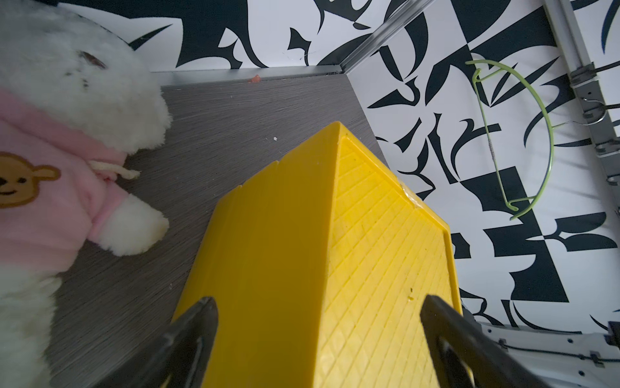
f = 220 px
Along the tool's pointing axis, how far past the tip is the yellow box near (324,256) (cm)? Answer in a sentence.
The along-axis distance from the fingertips to the yellow box works out to 2.6 cm.
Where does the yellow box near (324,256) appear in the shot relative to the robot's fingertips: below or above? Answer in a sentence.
The yellow box near (324,256) appears above the robot's fingertips in the shot.
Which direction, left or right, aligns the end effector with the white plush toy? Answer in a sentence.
To reach the white plush toy, the hand has to go left.
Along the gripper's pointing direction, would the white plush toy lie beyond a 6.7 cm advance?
yes
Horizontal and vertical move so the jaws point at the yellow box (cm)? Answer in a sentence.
For the TCP to aim directly at the yellow box, the required in-plane correction is 0.4 cm to the right and 0.4 cm up.
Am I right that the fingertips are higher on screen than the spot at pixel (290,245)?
No.
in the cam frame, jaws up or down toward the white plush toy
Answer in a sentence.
Going by the hand-eye camera, the hand must shift toward the white plush toy up.
